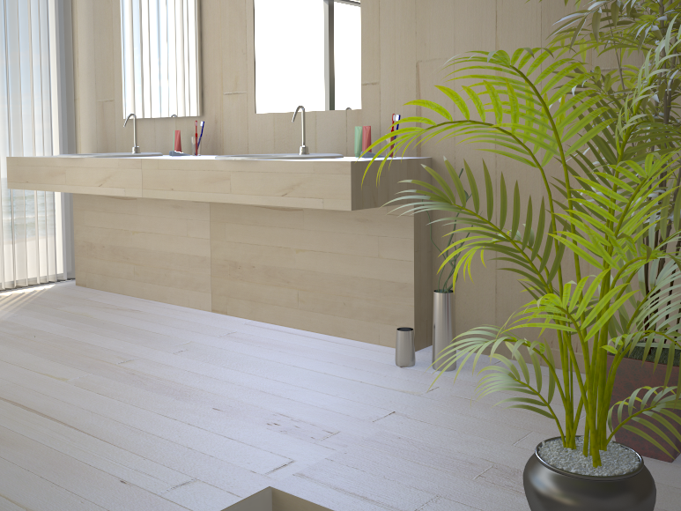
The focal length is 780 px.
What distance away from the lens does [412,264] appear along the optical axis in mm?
3114

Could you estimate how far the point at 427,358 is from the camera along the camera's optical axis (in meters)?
3.08

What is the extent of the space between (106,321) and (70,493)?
1877mm

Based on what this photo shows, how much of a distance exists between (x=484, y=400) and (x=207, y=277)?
5.83 ft

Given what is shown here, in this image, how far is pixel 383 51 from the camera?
3233mm

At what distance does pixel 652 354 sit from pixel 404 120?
114 centimetres

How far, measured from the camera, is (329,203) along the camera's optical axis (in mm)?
2825

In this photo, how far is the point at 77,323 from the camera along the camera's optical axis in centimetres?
371

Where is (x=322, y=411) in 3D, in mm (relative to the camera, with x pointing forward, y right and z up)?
(2499, -55, -487)

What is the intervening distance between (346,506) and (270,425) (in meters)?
0.56

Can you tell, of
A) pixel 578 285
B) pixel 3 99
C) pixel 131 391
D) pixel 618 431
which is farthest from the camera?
pixel 3 99

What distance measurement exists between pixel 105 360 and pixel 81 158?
1.18 metres

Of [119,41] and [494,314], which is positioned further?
[119,41]

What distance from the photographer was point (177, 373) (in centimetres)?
292

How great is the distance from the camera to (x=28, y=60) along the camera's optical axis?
14.3ft

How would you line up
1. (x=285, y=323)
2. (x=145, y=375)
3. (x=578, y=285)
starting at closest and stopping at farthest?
(x=578, y=285)
(x=145, y=375)
(x=285, y=323)

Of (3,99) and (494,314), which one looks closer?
(494,314)

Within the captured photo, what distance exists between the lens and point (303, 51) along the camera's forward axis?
3517 millimetres

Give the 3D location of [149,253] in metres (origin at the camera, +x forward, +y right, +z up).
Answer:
(4.19, -1.02, 0.01)

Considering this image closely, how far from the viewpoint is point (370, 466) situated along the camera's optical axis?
82.4 inches

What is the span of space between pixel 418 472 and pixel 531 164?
90cm

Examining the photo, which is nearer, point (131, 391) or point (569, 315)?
point (569, 315)

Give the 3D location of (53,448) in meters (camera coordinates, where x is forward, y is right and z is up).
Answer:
(2.24, -0.80, -0.53)
